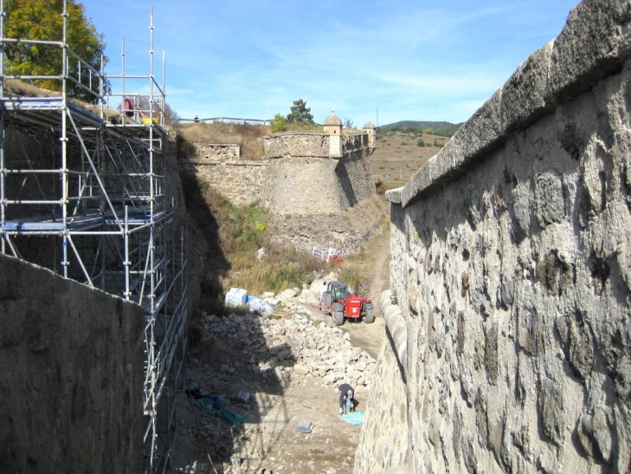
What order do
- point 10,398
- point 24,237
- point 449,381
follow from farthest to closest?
1. point 24,237
2. point 449,381
3. point 10,398

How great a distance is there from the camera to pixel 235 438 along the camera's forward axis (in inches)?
347

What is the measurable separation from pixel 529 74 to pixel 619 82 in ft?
1.50

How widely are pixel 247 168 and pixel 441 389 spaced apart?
69.3 ft

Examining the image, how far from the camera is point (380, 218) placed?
26748 millimetres

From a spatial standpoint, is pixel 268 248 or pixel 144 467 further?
pixel 268 248

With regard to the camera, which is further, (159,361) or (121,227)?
(159,361)

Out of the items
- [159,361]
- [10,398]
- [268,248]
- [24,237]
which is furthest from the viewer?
[268,248]

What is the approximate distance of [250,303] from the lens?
599 inches

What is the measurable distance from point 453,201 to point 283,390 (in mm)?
9051

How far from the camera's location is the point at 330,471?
805 centimetres

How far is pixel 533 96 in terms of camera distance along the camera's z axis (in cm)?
175

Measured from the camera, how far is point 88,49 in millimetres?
17584

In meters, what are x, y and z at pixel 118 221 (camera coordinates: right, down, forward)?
(-2.14, -0.17, 5.96)

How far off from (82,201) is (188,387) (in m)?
4.59

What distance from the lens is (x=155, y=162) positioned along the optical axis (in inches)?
533

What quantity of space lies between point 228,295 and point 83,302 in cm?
1296

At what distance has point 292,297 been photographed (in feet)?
54.5

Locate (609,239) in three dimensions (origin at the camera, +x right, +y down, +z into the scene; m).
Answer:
(0.75, 0.01, 1.39)

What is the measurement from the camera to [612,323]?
1.37m

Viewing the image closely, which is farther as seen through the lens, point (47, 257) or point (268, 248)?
point (268, 248)

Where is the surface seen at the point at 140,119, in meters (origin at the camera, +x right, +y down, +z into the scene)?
(-3.09, -2.08, 9.73)

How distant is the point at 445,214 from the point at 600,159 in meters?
1.61
